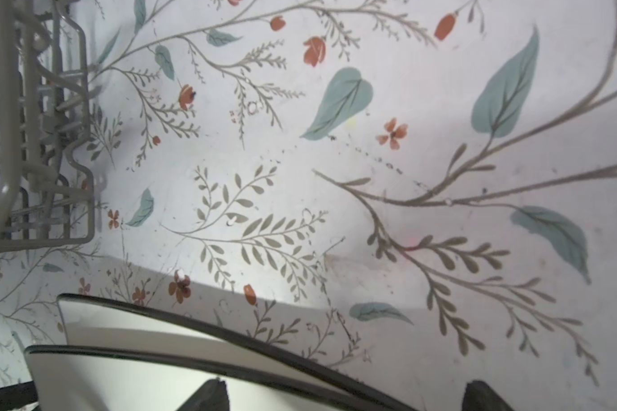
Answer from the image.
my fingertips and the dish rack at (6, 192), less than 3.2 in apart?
nope
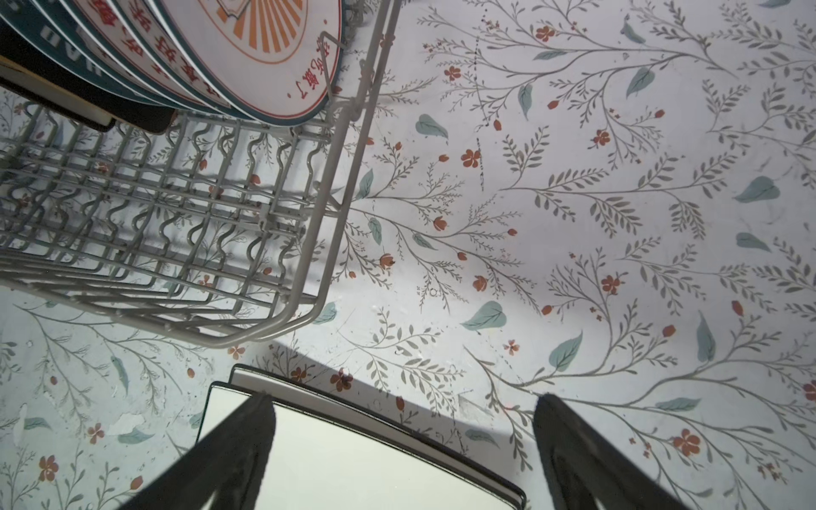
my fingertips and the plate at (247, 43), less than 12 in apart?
yep
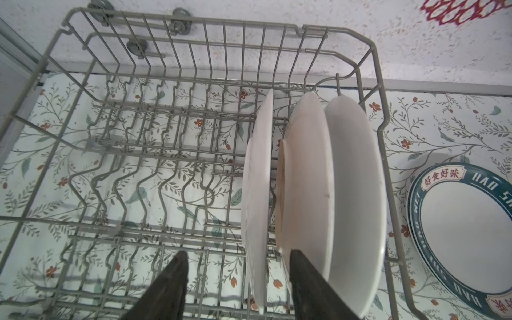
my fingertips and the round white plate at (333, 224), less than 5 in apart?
yep
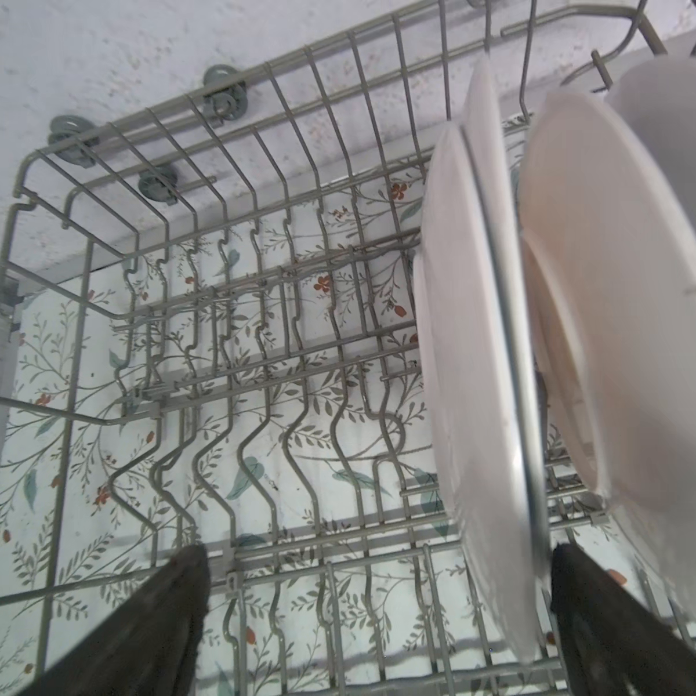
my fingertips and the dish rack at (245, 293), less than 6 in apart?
nope
